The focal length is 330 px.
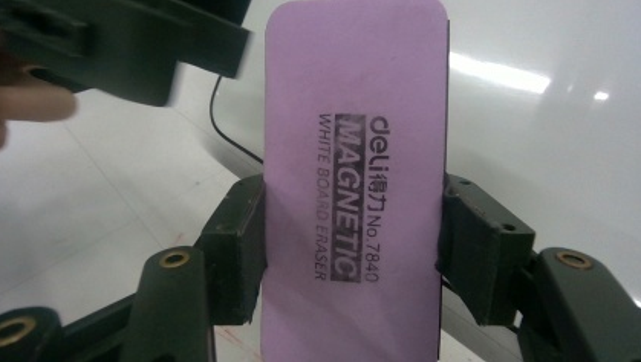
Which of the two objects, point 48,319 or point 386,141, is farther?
point 386,141

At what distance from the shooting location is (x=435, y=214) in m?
0.08

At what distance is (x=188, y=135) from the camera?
32.1 centimetres

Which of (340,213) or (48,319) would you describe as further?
(340,213)

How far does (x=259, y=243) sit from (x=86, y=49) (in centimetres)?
6.8

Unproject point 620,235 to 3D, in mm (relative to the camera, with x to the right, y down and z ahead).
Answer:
(207, 38, 228)

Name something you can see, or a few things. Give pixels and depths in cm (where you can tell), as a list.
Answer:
- purple eraser (357, 167): 8.1 cm
- whiteboard (549, 112)

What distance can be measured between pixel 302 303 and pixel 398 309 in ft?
0.08

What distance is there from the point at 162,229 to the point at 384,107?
0.676 ft

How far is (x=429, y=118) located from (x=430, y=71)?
0.036 feet

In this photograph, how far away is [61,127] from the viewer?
33.4cm

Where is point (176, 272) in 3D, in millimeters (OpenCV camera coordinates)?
(-27, 17, 61)

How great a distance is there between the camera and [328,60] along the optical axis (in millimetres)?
80

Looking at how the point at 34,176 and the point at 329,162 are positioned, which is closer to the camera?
the point at 329,162

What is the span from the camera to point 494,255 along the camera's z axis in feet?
0.21

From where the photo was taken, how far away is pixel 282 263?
0.09 m

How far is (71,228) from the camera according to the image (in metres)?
0.24

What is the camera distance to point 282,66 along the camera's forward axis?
82 millimetres
